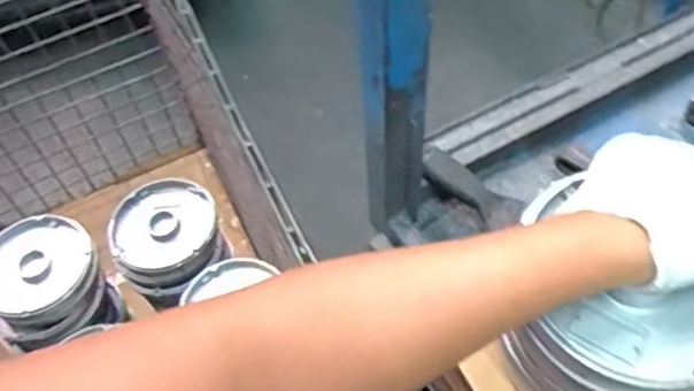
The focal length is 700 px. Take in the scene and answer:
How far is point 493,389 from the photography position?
0.517 metres

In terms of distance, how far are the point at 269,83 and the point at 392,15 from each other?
53.32 inches

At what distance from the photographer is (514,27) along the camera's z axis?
221.5 cm

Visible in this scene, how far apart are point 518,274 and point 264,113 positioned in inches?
60.50

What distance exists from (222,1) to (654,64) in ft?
4.910

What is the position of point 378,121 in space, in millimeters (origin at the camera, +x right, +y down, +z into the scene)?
(27, -64, 604)

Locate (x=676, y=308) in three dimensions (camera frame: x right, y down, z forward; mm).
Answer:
(193, 66, 412)

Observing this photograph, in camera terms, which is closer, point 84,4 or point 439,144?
point 439,144

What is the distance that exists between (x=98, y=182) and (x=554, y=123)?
97.8cm

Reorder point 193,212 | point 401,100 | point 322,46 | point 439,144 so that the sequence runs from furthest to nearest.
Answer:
point 322,46 > point 193,212 > point 439,144 > point 401,100

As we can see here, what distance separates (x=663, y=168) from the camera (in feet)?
1.404

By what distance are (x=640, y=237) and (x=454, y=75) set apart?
1952mm

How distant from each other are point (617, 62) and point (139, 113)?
898 millimetres

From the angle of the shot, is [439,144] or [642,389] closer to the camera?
[642,389]

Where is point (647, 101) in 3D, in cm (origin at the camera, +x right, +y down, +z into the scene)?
(36.2, -11.3, 84.6)

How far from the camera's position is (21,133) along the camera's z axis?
126.5 centimetres

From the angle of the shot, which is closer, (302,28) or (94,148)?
(94,148)

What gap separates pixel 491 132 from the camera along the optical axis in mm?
789

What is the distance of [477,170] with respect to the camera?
0.793 meters

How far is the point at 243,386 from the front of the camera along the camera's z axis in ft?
0.982

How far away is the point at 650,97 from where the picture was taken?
0.847 metres

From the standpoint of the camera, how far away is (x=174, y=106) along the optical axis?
139.3 cm

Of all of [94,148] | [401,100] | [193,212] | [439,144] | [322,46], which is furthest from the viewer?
[322,46]
